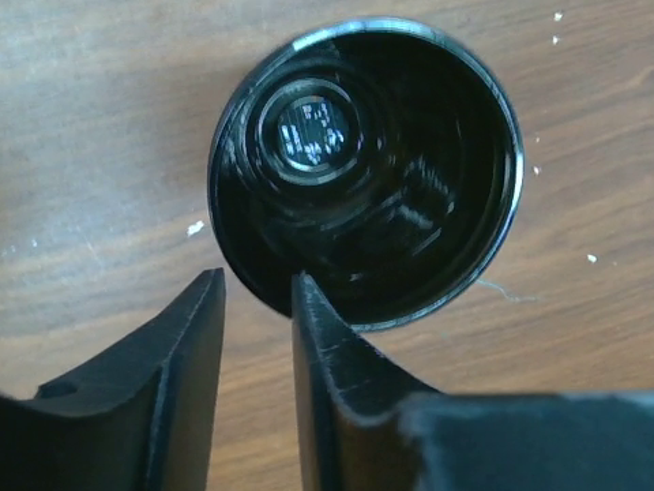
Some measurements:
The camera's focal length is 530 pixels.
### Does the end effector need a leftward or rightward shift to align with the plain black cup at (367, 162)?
right

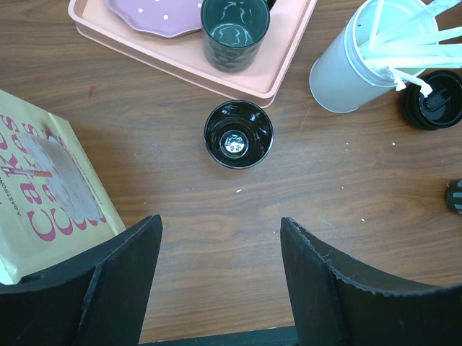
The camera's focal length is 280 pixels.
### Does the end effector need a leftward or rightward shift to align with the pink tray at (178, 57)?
left

